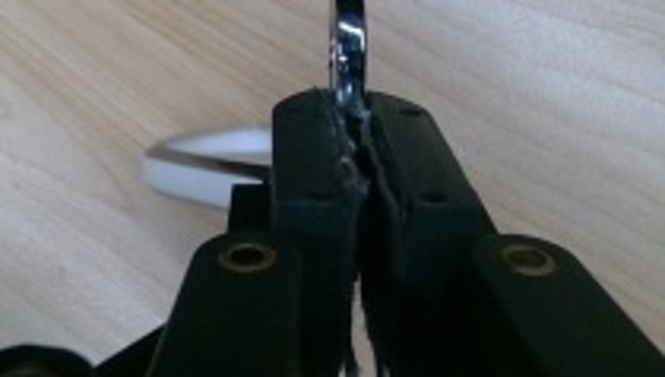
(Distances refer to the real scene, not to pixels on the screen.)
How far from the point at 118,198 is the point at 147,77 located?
1.51 inches

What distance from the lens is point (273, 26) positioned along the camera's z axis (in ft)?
0.691

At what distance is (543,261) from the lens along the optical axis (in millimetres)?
77

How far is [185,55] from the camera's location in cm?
20.9

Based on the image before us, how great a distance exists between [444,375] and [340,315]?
0.57 inches

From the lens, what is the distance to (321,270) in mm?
83

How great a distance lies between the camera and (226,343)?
6.2cm

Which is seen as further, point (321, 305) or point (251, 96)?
point (251, 96)

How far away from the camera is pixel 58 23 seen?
20.5 centimetres

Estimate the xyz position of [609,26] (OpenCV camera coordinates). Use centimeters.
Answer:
(8.7, -5.1, 21.9)

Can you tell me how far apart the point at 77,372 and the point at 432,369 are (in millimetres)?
42

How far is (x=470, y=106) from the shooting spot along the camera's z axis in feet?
0.711

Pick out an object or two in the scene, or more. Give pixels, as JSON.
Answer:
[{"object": "chrome ring", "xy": [349, 39]}]

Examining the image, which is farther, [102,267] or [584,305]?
[102,267]

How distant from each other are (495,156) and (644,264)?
2.27 inches

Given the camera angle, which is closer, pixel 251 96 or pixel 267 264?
pixel 267 264

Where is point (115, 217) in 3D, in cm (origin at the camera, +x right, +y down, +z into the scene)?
(-6.7, 0.9, 20.9)

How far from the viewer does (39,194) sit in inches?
8.16
